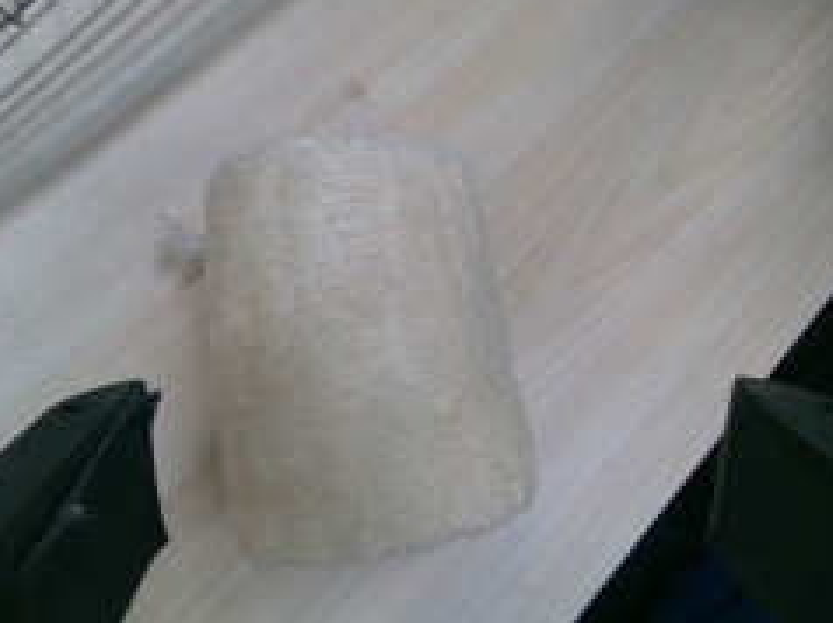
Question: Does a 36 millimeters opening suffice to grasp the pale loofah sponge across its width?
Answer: No.

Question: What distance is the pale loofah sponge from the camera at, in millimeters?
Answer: Around 134 millimeters.

